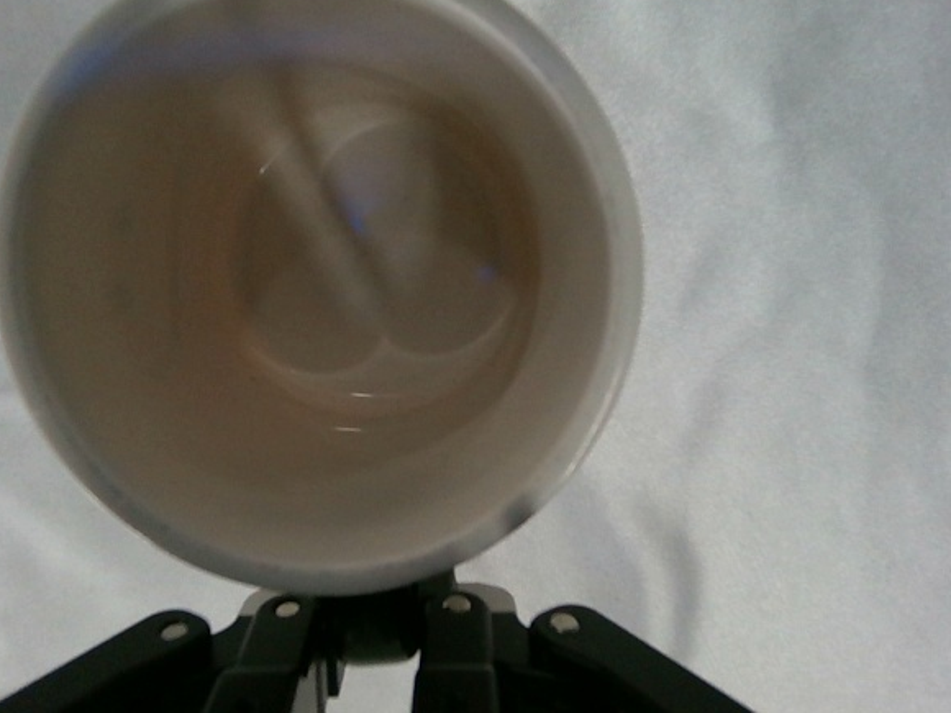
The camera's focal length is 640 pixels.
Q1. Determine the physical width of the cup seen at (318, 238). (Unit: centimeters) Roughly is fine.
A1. About 11 cm

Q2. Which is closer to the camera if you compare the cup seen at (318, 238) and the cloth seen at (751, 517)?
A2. The cup

